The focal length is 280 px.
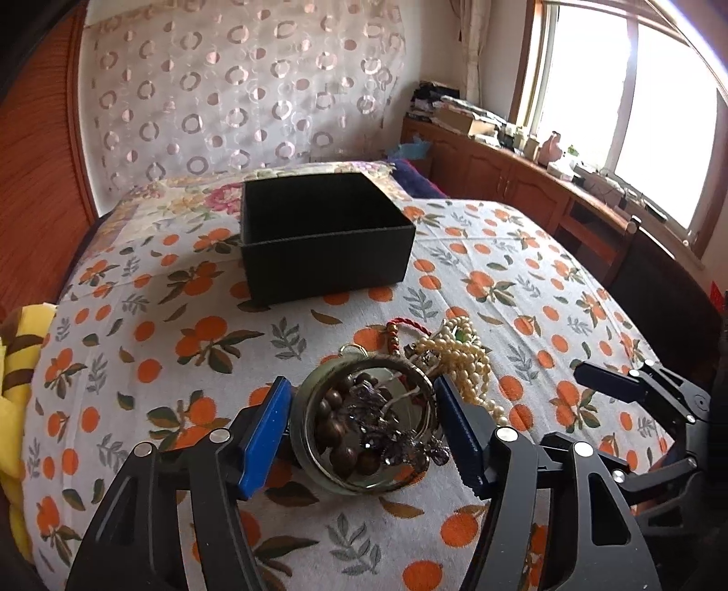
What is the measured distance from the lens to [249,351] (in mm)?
177

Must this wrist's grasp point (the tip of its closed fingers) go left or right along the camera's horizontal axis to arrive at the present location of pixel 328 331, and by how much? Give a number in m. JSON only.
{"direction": "left", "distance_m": 0.024}

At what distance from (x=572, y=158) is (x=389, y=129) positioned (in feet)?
4.539

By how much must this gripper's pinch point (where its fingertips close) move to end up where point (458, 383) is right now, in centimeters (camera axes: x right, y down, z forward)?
(5.3, 0.6, 1.4)

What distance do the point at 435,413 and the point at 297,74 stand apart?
6.955 feet

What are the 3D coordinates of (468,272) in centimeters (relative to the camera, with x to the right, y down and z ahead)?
(10.6, -3.8, 26.7)

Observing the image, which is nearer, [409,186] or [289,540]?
[289,540]

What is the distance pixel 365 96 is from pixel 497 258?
6.622ft

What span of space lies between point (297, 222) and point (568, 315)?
1.018 feet

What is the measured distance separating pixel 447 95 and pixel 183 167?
1.995 metres

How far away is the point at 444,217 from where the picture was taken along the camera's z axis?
1.147 ft

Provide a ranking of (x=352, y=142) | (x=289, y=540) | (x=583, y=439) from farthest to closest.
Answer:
(x=352, y=142), (x=583, y=439), (x=289, y=540)

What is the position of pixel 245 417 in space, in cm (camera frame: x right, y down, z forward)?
(-3.9, 3.6, 8.3)

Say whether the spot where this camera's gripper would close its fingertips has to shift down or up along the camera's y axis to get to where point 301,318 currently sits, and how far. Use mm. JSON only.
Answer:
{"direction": "up", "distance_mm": 28}

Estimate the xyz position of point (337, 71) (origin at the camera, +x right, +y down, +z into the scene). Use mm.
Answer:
(-180, -1671, 1423)

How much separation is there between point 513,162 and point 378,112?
1.149 meters

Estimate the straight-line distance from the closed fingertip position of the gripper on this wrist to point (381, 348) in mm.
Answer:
62

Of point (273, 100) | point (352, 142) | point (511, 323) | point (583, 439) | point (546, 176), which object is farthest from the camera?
point (352, 142)

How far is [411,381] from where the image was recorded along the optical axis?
11.1 cm

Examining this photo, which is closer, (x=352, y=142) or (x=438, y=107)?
(x=438, y=107)

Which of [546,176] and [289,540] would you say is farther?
[546,176]

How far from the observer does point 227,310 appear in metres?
0.200

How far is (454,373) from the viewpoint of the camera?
0.478ft

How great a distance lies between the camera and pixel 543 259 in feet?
1.028

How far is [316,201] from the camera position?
0.913 feet

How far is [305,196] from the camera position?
0.271m

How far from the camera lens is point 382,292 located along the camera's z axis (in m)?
0.231
